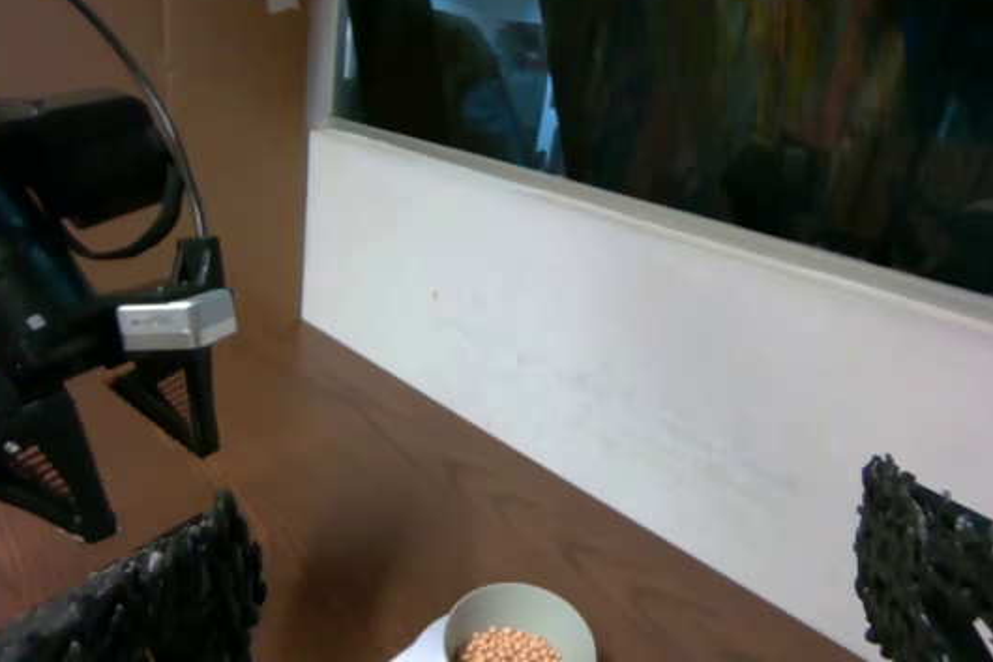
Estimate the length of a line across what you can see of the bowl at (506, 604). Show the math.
Actual span ~ 11.3 cm
Edges: (448, 621), (585, 623)
Apparent span = sqrt((585 - 448)**2 + (623 - 621)**2) = 137 px
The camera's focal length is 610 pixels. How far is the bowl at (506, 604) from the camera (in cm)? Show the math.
Distance from the camera = focal length * actual span / apparent span = 610 * 11.3 / 137 = 50.3 cm
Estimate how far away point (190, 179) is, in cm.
36.5
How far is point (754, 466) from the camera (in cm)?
65.9
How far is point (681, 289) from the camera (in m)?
0.68
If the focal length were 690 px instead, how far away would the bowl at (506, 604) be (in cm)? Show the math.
Distance from the camera = focal length * actual span / apparent span = 690 * 11.3 / 137 = 56.9 cm
